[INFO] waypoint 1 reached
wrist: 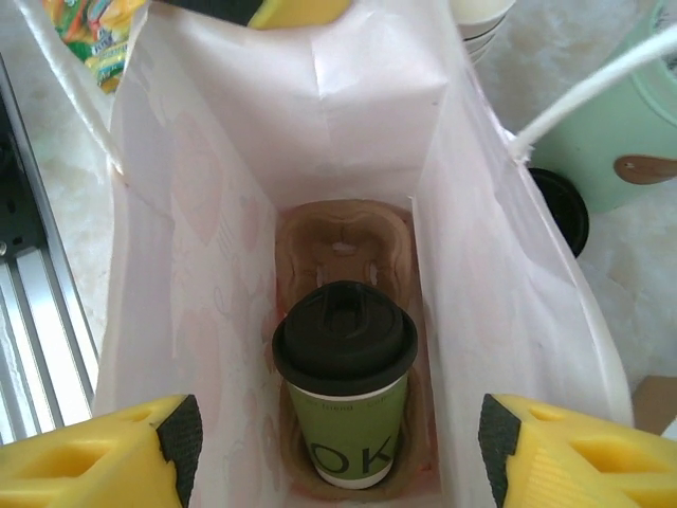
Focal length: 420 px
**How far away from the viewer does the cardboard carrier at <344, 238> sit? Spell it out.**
thirteen inches

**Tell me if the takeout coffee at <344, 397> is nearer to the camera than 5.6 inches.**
no

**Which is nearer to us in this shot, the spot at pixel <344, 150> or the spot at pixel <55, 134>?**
the spot at pixel <344, 150>

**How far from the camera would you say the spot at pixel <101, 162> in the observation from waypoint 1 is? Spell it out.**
fifteen inches

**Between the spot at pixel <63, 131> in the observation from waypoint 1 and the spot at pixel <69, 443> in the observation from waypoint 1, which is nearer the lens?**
the spot at pixel <69, 443> in the observation from waypoint 1

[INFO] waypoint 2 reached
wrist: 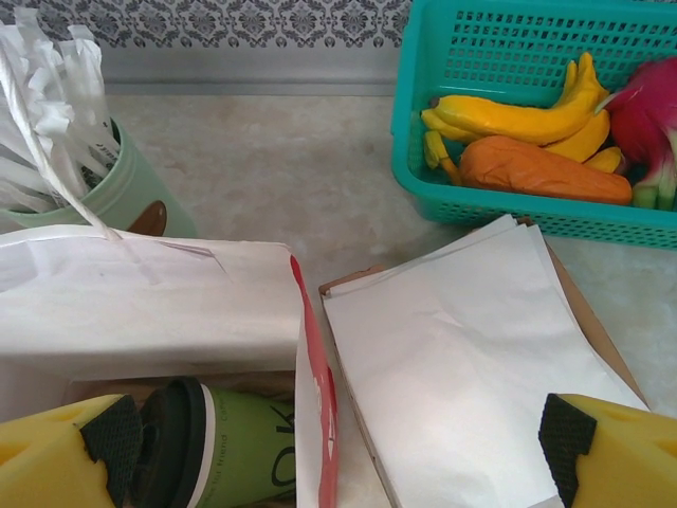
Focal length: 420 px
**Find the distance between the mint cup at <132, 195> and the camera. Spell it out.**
thirteen inches

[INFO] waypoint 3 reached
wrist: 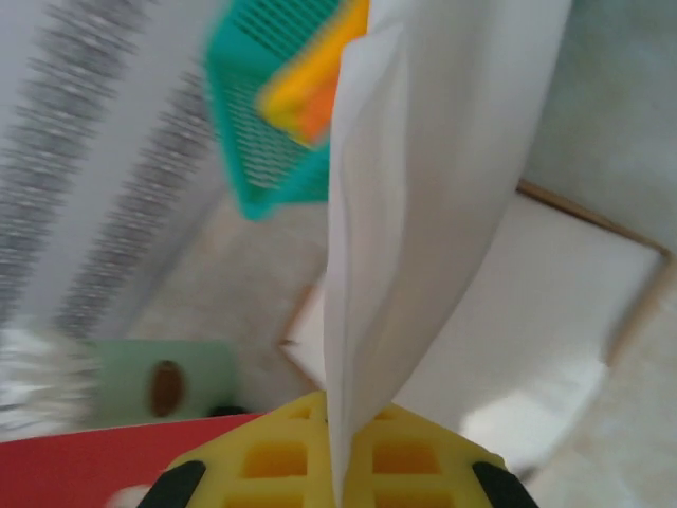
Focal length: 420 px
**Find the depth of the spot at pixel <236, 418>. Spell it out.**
eleven inches

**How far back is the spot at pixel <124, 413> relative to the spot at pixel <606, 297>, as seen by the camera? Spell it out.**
eight inches

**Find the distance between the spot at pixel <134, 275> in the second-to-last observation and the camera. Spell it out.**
seven inches

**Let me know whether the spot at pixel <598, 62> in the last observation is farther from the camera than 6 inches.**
yes

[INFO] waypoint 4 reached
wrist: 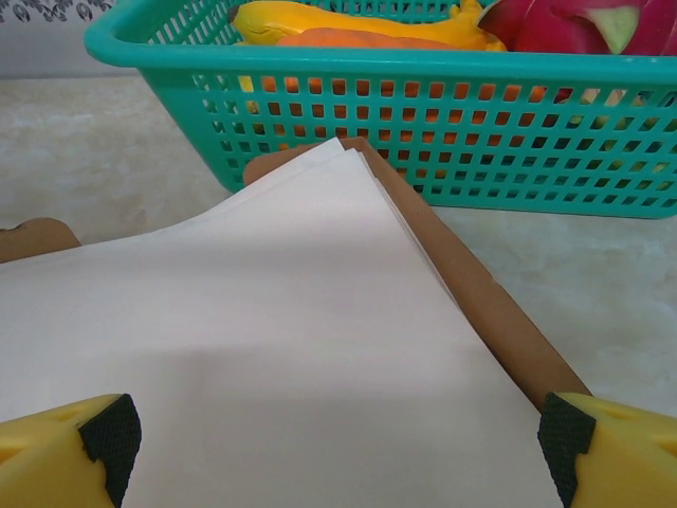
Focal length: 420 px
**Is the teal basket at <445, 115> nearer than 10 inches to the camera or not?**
yes

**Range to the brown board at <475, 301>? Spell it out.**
six inches

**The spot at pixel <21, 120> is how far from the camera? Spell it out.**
thirteen inches

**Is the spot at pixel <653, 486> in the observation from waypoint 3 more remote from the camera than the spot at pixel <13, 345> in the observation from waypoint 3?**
no

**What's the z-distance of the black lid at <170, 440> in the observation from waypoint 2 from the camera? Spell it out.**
ten inches

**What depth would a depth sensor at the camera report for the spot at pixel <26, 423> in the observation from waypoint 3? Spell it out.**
fifteen inches

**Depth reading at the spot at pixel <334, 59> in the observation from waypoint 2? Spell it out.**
twenty-one inches

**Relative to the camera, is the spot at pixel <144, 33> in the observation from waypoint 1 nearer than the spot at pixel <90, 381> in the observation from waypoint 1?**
yes

